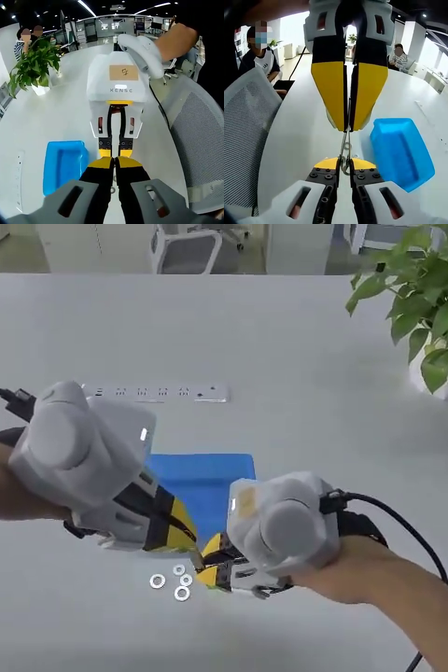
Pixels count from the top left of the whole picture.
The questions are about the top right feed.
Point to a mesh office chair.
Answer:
(238,135)

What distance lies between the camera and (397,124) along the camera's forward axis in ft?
0.699

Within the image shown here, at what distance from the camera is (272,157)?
0.569 ft

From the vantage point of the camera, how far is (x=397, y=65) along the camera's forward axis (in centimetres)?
165.1

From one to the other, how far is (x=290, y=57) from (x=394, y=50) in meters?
3.714

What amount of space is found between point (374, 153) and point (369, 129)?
7.1 centimetres

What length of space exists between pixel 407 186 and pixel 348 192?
12.6 cm

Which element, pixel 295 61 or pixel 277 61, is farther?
pixel 295 61

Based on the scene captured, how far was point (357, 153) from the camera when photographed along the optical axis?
0.197 m

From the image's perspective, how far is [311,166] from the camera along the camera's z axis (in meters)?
0.172

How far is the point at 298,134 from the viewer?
0.736 feet

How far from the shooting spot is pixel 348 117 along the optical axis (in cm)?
6.9

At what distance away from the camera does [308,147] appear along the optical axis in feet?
0.665

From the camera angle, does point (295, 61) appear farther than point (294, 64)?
Yes

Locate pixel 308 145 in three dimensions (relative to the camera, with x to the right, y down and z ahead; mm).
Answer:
(-63, 73, 207)

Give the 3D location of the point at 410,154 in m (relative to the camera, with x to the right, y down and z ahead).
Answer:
(0.187, 0.109, 0.182)

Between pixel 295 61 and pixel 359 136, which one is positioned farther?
pixel 295 61

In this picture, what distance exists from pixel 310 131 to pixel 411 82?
0.756 metres
